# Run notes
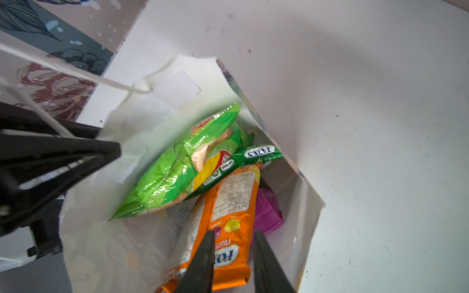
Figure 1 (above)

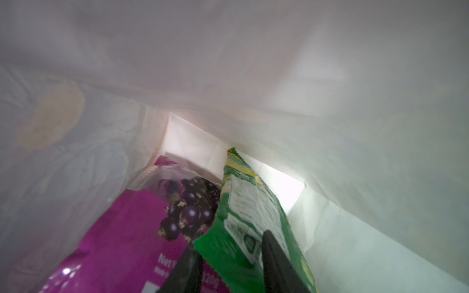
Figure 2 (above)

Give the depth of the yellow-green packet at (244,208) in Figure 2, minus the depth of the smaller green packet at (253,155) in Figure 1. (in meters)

-0.108 meters

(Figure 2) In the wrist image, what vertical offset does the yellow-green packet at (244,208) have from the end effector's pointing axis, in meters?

0.003 meters up

